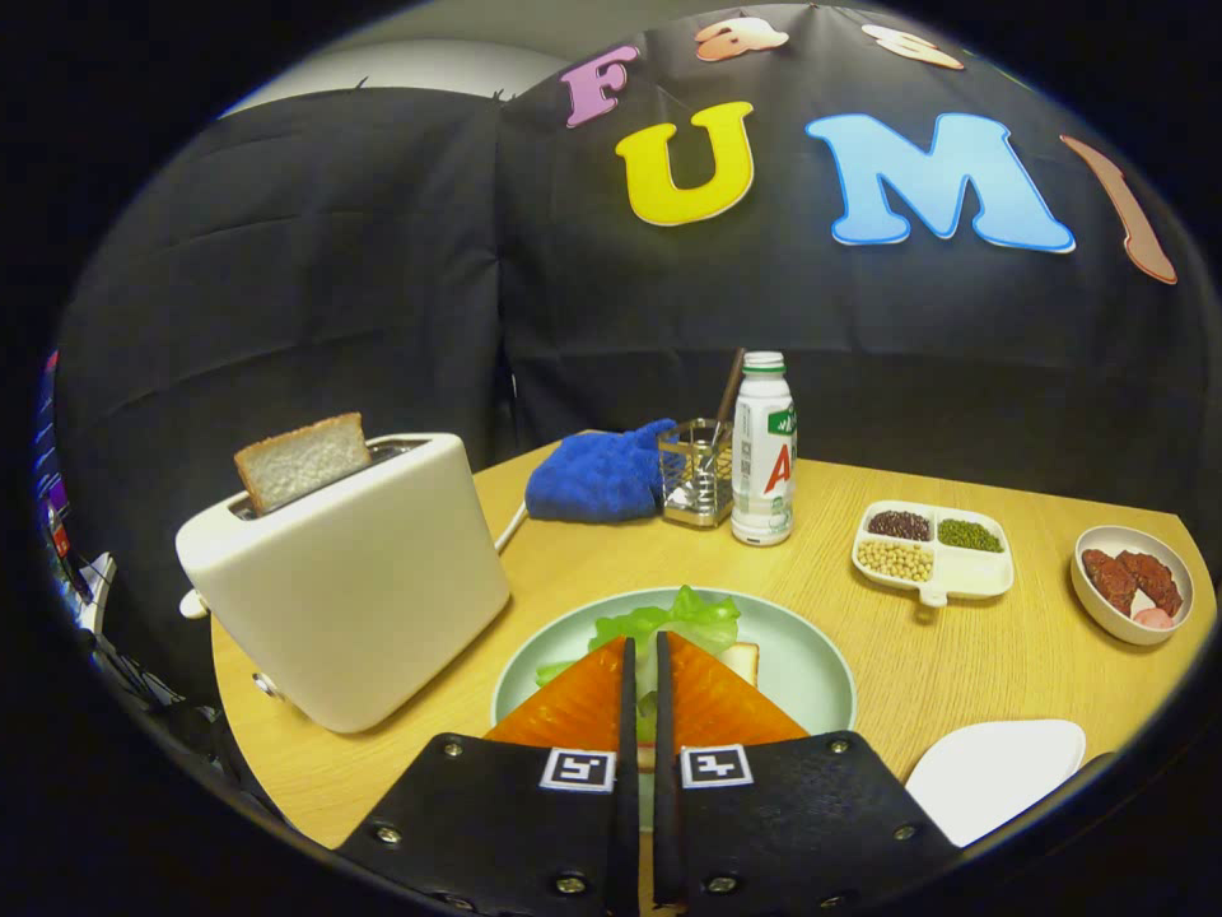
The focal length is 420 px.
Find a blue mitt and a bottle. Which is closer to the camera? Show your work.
Blue mitt: at (602, 474), depth ≈ 46.7 cm
Bottle: at (766, 452), depth ≈ 36.4 cm
Depths: 36.4 < 46.7
Closer to the camera: bottle
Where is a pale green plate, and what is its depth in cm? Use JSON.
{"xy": [808, 662], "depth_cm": 22.0}
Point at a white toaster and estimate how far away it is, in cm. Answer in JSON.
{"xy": [358, 599], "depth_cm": 17.7}
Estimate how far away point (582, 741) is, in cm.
7.7
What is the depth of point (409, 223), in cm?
70.8
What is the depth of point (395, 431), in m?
0.85
